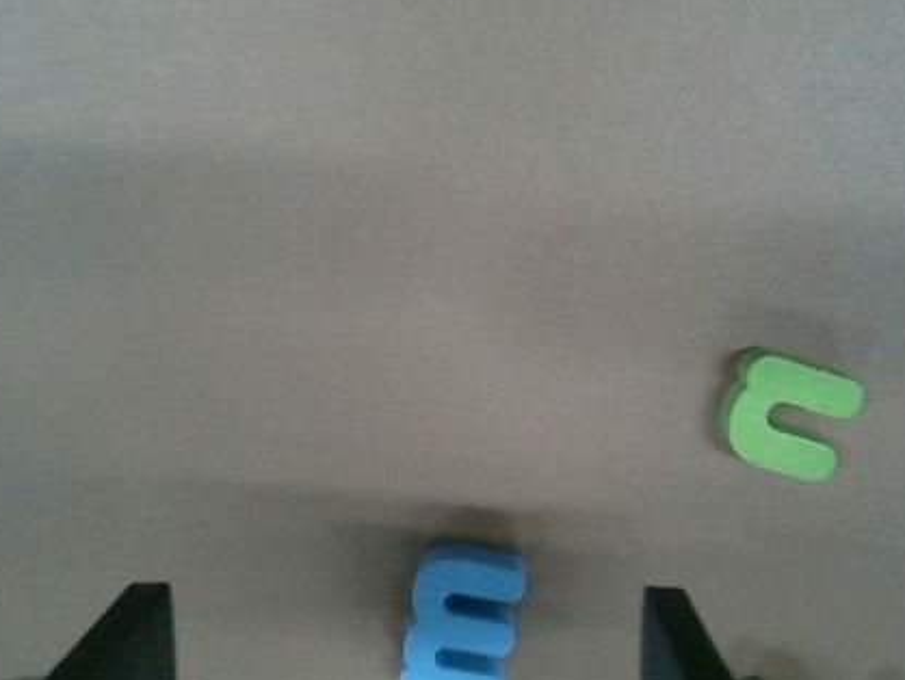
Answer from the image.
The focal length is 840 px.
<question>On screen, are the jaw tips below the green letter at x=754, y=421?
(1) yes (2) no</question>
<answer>(1) yes</answer>
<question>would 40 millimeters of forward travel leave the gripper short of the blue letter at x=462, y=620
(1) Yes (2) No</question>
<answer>(2) No</answer>
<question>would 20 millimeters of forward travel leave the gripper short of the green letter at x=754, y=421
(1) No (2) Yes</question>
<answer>(1) No</answer>
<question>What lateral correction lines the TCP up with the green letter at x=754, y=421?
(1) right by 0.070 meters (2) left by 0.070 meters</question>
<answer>(1) right by 0.070 meters</answer>
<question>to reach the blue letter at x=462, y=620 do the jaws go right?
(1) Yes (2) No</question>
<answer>(1) Yes</answer>
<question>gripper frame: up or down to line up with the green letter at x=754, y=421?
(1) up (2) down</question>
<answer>(1) up</answer>
